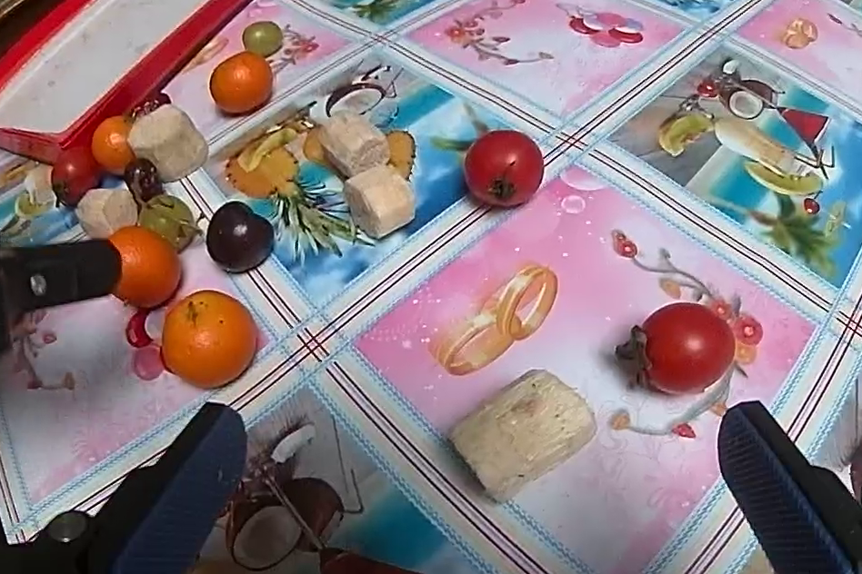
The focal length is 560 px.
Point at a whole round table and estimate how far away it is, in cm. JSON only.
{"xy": [669, 34], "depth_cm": 30.1}
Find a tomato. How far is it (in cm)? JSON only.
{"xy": [685, 347], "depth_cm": 15.5}
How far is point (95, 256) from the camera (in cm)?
14.3
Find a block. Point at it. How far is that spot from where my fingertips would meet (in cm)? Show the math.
Where the fingertips would meet: pixel (484, 404), depth ≈ 12.9 cm
Block: pixel (521, 444), depth ≈ 14.0 cm
Ahead = object depth - fingertip depth = 14.0 - 12.9 = 1.1 cm
Right of the fingertips ≈ 1.0 cm
Down from the fingertips ≈ 1.4 cm
Total distance = √(ahead² + right² + down²) = √(1.1² + 1.0² + 1.4²) = 2.0 cm
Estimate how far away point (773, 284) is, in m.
0.193
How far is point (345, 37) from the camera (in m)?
0.324
